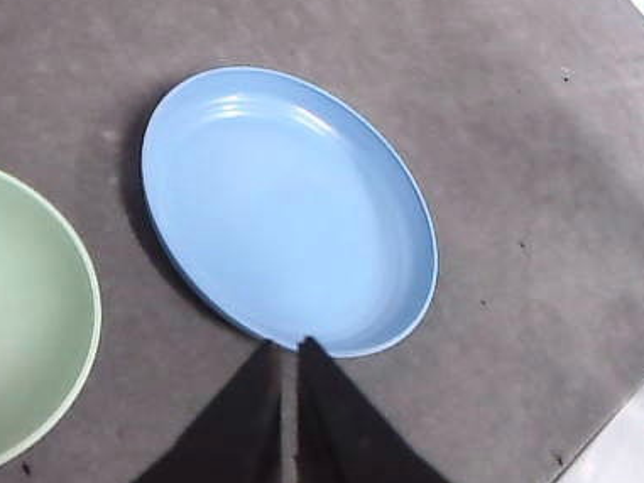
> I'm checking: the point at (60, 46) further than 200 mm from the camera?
Yes.
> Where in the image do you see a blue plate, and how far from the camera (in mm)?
(286, 208), 472 mm
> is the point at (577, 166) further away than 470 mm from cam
Yes.
